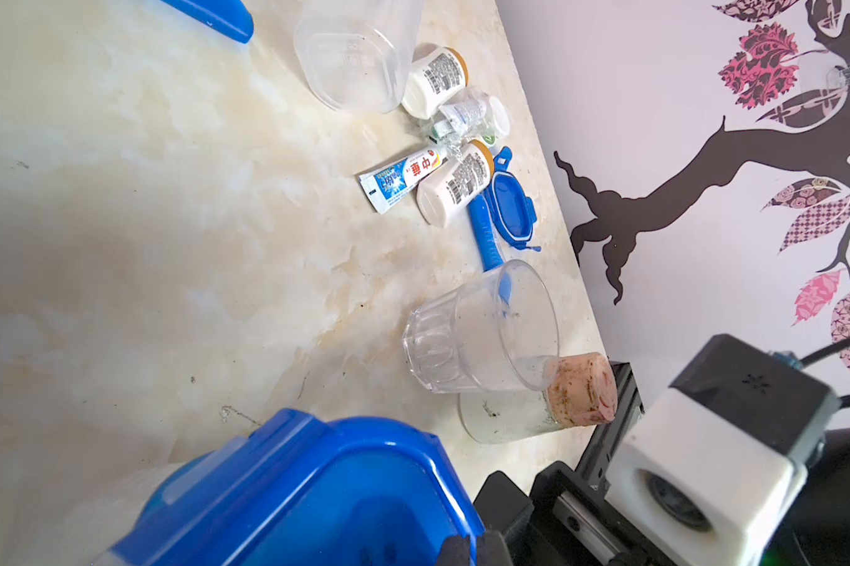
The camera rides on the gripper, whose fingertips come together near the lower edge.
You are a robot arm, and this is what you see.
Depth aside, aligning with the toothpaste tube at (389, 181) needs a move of 6.0 centimetres to the left and 3.4 centimetres up.
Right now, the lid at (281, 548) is 4.2 centimetres from the gripper tips.
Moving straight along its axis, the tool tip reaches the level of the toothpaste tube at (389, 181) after 27.4 centimetres.
